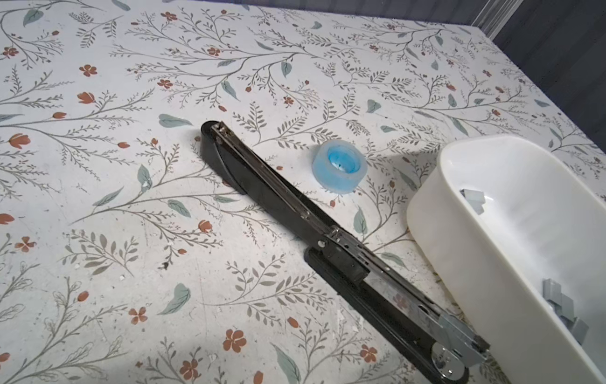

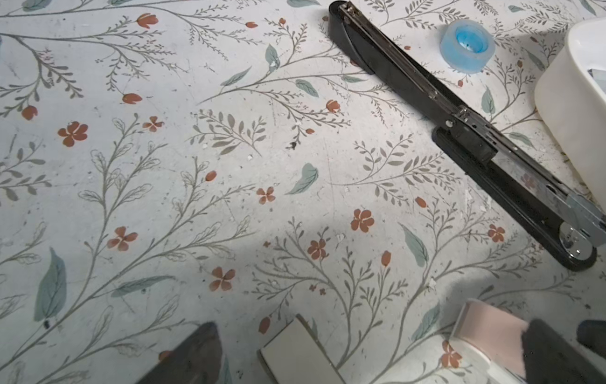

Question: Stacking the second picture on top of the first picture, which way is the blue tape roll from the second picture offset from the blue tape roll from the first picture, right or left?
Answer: Right

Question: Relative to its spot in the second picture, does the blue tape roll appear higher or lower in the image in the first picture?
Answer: Lower

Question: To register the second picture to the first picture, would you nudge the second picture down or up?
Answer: Down

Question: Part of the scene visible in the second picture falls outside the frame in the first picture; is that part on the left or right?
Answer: Left

